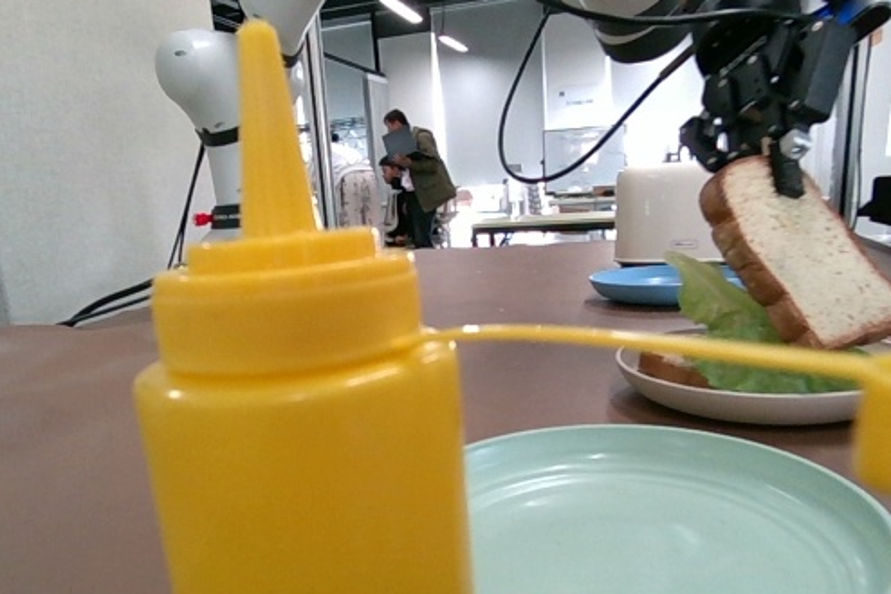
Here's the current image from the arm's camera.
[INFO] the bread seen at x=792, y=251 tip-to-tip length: 14 centimeters
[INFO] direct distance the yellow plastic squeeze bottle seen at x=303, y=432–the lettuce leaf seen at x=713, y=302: 45 centimeters
